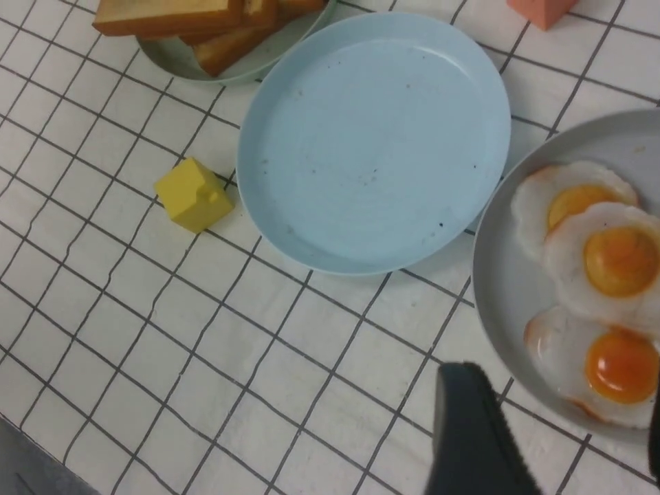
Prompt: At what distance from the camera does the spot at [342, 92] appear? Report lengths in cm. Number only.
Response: 45.2

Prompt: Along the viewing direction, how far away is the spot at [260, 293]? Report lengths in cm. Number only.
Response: 43.0

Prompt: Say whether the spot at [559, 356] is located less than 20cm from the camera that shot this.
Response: No.

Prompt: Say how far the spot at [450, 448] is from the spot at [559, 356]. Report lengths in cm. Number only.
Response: 28.4

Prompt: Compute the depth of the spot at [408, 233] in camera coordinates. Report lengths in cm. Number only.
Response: 40.7

